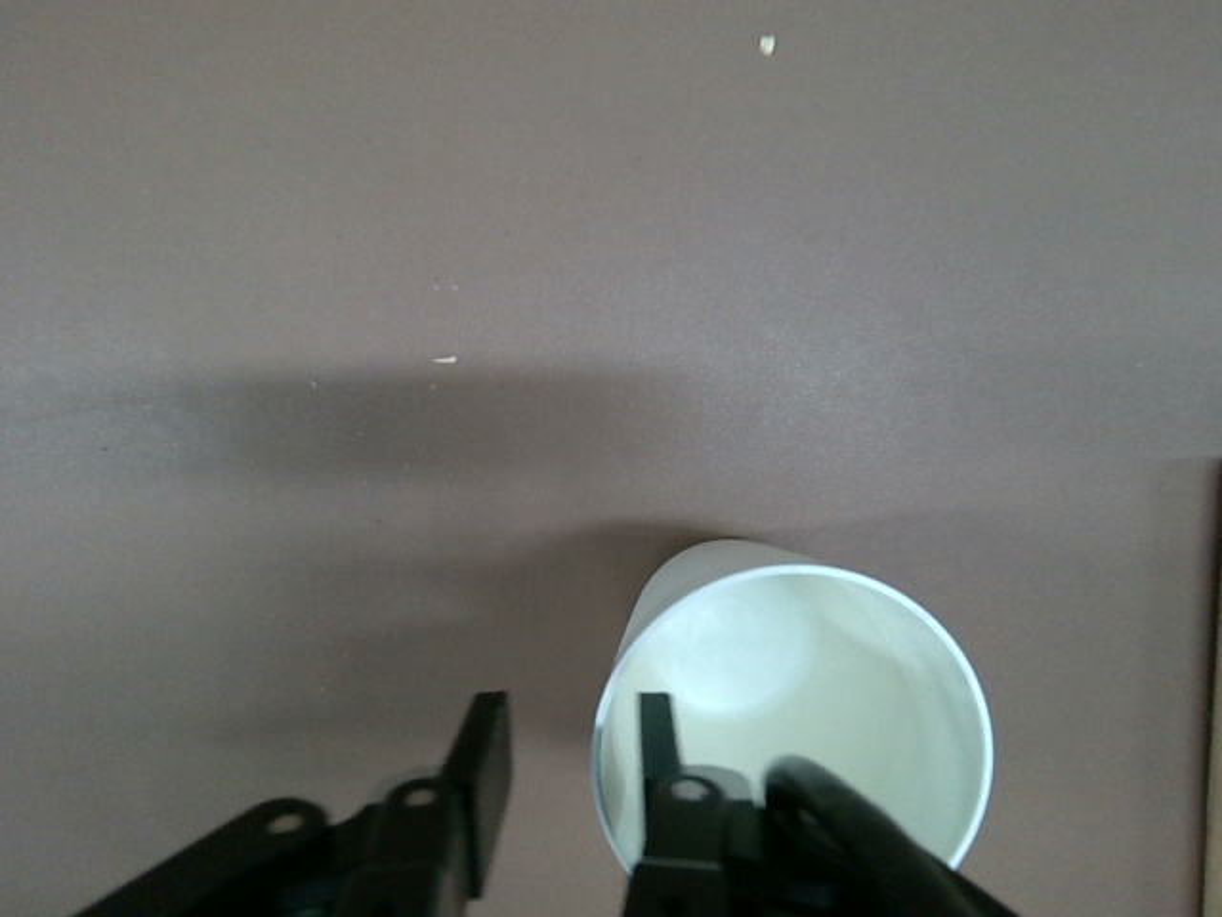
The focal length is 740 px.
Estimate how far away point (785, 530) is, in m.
0.214
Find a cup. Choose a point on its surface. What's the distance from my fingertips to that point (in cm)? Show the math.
Where the fingertips would meet: at (567, 730), depth ~ 16.4 cm
Cup: at (783, 654), depth ~ 21.2 cm
Ahead = object depth - fingertip depth = 21.2 - 16.4 = 4.8 cm
Right of the fingertips ~ 5.9 cm
Down from the fingertips ~ -0.4 cm
Distance = sqrt(ahead**2 + right**2 + down**2) = sqrt(4.8**2 + 5.9**2 + (-0.4)**2) = 7.6 cm
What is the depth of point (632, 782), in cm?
16.1
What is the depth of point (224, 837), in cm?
10.6
